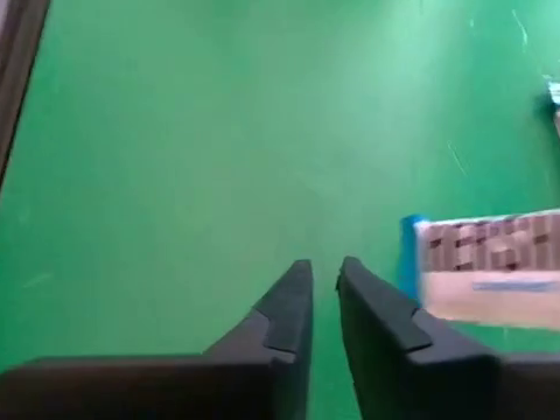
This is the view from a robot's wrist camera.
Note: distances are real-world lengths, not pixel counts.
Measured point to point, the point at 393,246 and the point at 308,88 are 7.6 centimetres apart.
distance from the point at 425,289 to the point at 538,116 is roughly 9.1 centimetres
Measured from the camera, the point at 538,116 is 14.9 centimetres away.
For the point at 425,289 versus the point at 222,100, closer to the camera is the point at 425,289.
